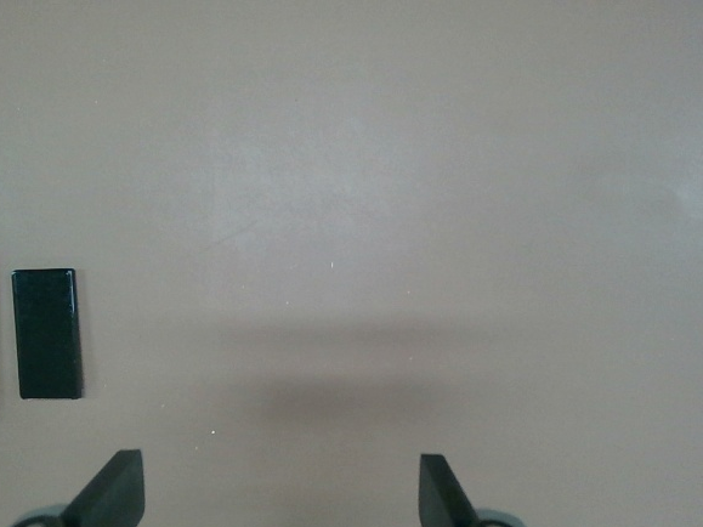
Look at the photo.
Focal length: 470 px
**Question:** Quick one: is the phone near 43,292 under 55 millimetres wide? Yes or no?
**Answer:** No.

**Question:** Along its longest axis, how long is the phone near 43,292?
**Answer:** About 155 millimetres.

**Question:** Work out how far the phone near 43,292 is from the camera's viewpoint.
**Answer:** About 550 millimetres.

